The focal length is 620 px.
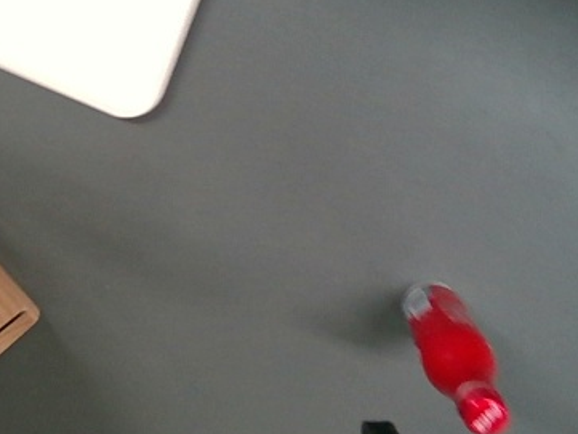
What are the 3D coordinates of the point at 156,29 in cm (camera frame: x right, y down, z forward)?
(-11.7, -16.5, 53.4)

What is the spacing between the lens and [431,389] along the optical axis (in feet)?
1.99

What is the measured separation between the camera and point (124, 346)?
1.986 feet

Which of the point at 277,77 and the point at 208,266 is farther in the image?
the point at 208,266

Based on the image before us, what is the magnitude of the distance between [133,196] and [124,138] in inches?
2.16

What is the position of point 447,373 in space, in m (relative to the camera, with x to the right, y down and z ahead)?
(0.109, 0.110, 0.447)

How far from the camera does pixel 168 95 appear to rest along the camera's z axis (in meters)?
0.55

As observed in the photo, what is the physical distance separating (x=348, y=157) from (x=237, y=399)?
263 millimetres

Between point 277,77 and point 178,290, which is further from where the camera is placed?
point 178,290

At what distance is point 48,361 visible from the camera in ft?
2.01

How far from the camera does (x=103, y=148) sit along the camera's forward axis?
559 millimetres

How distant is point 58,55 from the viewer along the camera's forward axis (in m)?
0.54

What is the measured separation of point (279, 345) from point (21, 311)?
253 millimetres

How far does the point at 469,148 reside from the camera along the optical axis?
1.820 feet

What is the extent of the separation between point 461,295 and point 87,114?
38.2cm

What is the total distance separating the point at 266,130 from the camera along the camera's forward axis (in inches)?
21.81

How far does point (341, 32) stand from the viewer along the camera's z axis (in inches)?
21.04

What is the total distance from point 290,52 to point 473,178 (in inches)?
7.61

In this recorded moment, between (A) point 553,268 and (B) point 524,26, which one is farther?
(A) point 553,268

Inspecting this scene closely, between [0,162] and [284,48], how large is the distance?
11.35 inches

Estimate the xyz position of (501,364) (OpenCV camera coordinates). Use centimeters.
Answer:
(19.6, 13.7, 60.0)
